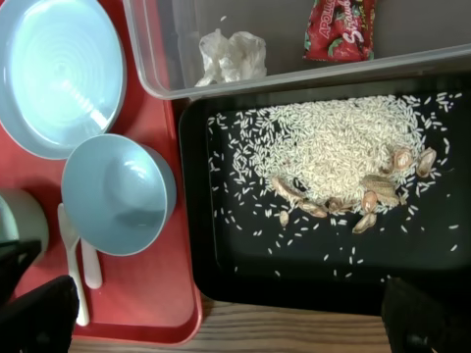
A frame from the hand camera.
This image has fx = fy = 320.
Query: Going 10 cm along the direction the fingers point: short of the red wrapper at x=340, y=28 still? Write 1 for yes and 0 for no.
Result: 1
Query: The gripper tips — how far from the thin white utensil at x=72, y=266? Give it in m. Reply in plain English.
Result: The Euclidean distance from the gripper fingertips to the thin white utensil at x=72, y=266 is 0.359 m.
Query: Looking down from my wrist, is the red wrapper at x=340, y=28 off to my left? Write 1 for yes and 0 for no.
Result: 0
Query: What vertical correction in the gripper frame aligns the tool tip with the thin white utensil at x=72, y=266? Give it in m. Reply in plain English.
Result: The up/down move of the end effector in its own frame that lines it up with the thin white utensil at x=72, y=266 is 0.191 m down.
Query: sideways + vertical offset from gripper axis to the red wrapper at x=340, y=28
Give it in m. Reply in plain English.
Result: To center the red wrapper at x=340, y=28 on the tool axis, the gripper moves 0.089 m right and 0.073 m up.
